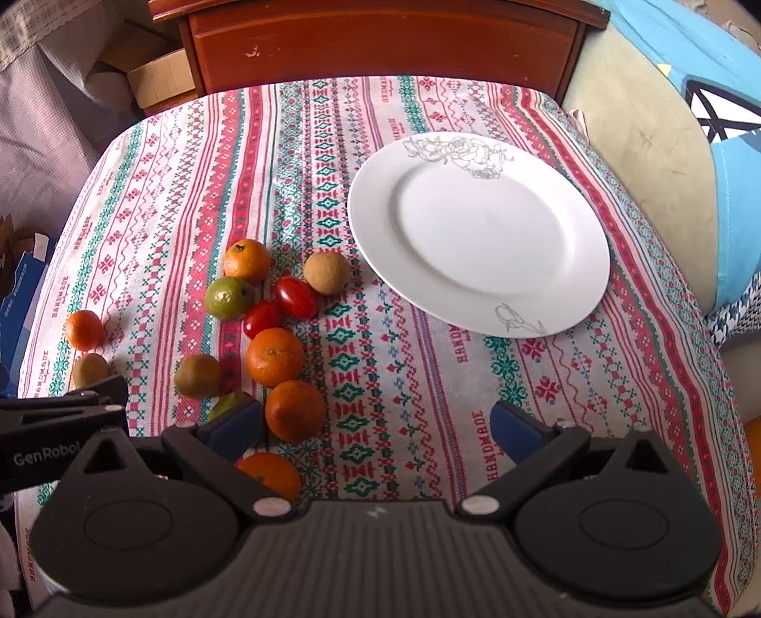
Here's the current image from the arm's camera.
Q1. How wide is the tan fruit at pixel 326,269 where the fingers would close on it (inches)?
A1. 1.2 in

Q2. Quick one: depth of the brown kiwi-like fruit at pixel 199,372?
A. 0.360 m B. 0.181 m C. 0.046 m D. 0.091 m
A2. B

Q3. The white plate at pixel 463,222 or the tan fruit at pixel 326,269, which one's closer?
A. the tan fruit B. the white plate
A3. A

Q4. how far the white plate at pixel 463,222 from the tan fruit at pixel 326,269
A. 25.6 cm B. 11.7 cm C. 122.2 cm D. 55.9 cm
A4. B

